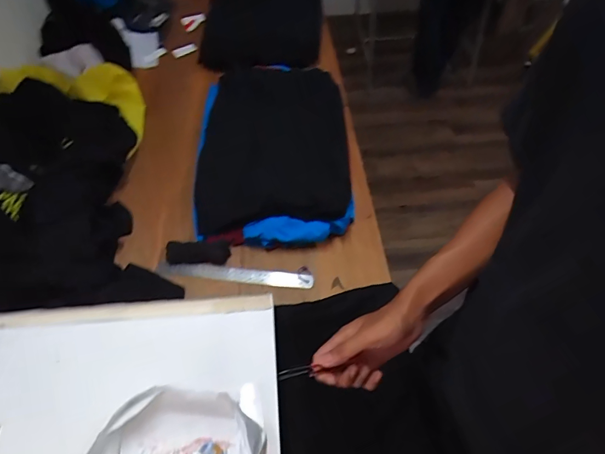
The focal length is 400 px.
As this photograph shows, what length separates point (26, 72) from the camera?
94.9 centimetres

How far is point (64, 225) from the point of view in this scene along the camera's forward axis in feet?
2.51

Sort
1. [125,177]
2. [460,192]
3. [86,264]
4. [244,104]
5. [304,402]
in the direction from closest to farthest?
[304,402]
[86,264]
[125,177]
[244,104]
[460,192]

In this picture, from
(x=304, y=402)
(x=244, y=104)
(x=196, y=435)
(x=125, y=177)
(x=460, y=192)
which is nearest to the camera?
(x=196, y=435)

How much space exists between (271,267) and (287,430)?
31.6 cm

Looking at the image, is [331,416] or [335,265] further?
[335,265]

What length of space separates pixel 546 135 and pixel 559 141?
0.01 m

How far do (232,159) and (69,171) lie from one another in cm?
50.6

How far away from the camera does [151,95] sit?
3.595ft

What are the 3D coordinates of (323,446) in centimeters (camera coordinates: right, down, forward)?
(3.4, 35.9, 65.1)

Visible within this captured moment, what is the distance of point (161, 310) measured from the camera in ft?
1.95

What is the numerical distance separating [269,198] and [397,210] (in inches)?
28.34

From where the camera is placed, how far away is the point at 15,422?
1.688 feet

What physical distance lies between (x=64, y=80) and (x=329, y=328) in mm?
913

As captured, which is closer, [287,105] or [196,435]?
[196,435]

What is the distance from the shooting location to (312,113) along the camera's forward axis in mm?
1312

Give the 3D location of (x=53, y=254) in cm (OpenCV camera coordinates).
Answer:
(-46.9, 5.1, 75.1)

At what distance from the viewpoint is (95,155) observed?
1014 millimetres

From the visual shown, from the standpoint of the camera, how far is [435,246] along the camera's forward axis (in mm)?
1772

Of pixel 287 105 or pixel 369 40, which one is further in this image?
pixel 369 40

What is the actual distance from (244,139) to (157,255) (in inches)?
19.85

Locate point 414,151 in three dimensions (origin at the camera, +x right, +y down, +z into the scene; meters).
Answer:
(0.593, -0.401, 2.120)

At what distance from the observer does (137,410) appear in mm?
479
